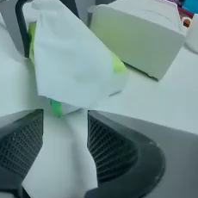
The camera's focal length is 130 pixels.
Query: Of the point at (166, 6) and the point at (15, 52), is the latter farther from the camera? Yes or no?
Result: No
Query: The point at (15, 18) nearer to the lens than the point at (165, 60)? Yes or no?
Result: Yes
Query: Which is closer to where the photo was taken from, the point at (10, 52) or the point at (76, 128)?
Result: The point at (76, 128)
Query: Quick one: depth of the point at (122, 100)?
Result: Roughly 185 mm
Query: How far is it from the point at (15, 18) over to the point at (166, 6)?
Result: Roughly 354 mm
